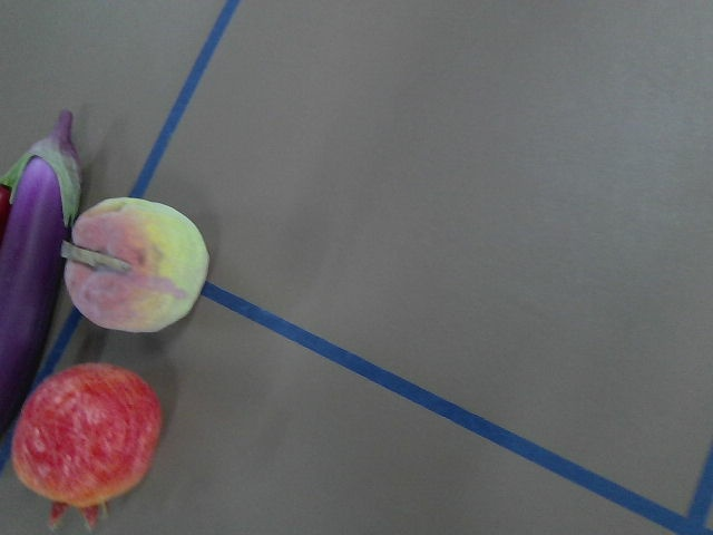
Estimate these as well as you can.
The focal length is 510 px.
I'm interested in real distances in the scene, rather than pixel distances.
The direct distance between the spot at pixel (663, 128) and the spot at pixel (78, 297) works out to 386 mm.
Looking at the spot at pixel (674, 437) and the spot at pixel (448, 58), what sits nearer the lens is the spot at pixel (674, 437).
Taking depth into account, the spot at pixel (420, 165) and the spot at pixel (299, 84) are 110 mm apart.
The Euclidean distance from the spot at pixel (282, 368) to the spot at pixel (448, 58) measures 241 mm.
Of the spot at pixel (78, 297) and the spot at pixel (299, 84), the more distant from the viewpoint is the spot at pixel (299, 84).
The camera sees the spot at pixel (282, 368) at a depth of 340 mm.
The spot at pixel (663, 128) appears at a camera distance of 326 mm.
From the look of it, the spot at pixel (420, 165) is 348 mm from the camera.
